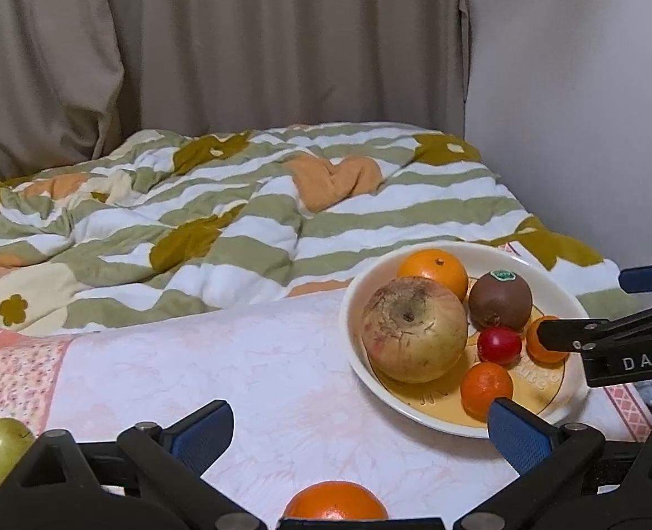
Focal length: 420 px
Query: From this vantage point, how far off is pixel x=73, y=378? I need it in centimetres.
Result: Estimated at 30.3 cm.
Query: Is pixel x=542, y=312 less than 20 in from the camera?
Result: yep
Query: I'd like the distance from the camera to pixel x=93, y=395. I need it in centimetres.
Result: Around 29.0 cm.
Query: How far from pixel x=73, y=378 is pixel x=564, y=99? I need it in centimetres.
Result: 104.0 cm or so.
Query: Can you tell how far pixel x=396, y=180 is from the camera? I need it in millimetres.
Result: The depth is 918 mm.
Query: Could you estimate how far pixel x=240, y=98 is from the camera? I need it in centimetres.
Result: It's about 131.2 cm away.
